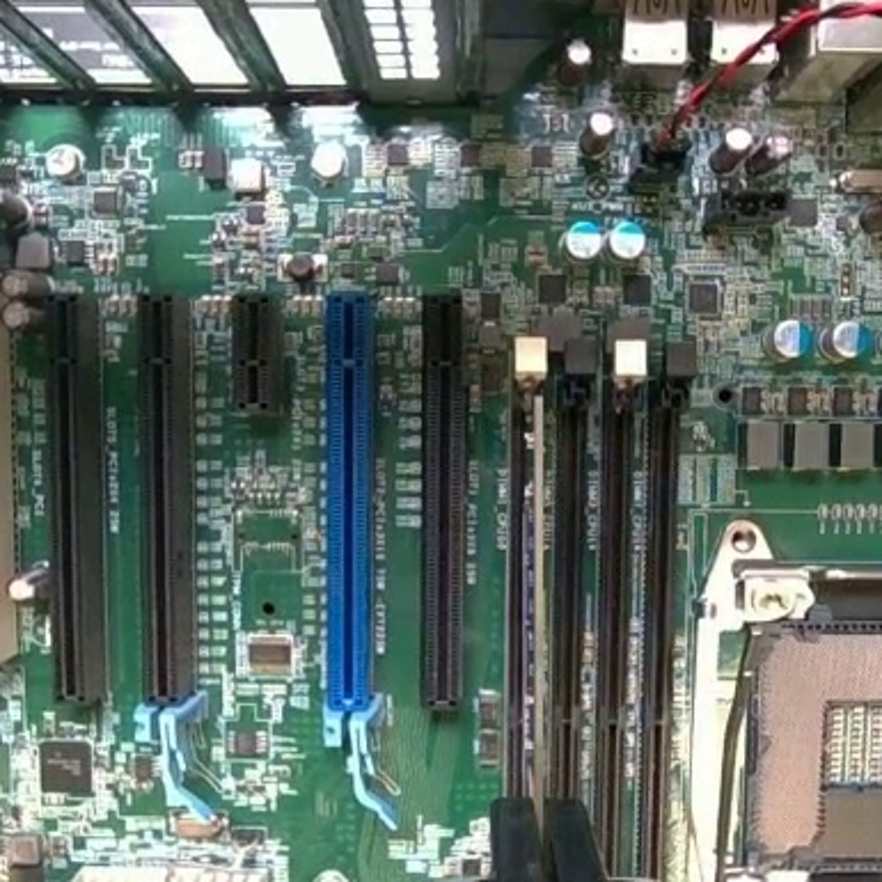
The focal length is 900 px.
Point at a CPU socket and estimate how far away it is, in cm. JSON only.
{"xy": [860, 743], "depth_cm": 20.8}
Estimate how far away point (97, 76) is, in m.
0.189
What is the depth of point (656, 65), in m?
0.185
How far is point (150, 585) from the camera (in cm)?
20.2
